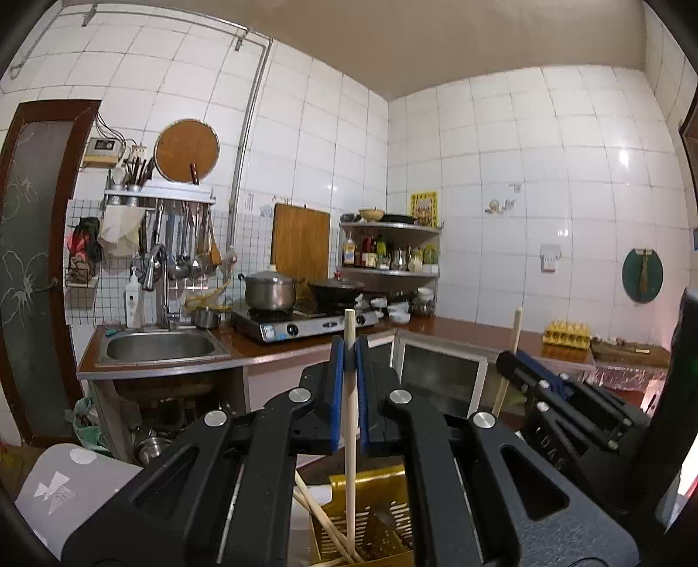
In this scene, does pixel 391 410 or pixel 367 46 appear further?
pixel 367 46

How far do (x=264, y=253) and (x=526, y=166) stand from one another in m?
1.821

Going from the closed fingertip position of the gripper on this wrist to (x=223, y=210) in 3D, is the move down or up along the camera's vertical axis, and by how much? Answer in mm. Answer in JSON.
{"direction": "up", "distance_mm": 404}

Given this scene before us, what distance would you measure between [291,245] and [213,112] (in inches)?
38.15

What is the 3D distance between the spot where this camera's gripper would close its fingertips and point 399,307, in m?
1.826

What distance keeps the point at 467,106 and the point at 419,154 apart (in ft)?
1.986

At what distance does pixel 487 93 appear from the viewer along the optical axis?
155.6cm

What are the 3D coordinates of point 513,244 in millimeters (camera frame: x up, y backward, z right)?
(226, -1552, 1096)

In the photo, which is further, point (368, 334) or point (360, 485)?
point (368, 334)

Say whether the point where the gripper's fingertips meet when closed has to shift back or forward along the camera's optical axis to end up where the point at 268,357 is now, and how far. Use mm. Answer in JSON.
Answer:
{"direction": "forward", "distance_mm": 808}

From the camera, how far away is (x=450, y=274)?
1892 mm

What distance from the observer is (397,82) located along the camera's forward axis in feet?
6.274

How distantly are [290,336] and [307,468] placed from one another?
2.460ft

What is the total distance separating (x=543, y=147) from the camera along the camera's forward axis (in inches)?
51.98

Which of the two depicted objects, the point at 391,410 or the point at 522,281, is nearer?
the point at 391,410

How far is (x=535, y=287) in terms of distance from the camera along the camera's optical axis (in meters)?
1.437

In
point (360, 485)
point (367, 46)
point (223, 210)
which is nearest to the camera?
point (360, 485)

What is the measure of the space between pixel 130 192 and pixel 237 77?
97.9cm

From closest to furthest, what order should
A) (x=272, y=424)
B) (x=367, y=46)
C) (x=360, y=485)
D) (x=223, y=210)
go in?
(x=272, y=424) < (x=360, y=485) < (x=223, y=210) < (x=367, y=46)

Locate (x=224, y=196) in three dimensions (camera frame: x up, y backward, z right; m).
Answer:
(0.445, -1.318, -0.680)

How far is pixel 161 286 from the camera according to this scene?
1.098 m

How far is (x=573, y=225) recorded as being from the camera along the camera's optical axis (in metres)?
1.232

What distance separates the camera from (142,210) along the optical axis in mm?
921

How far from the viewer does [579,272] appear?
3.978 ft

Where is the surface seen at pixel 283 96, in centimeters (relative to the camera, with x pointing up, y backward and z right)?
(122.5, -148.1, -44.2)

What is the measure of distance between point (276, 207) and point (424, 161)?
1281 millimetres

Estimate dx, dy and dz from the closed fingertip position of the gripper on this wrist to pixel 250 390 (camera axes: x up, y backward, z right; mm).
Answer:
(-401, -805, -382)
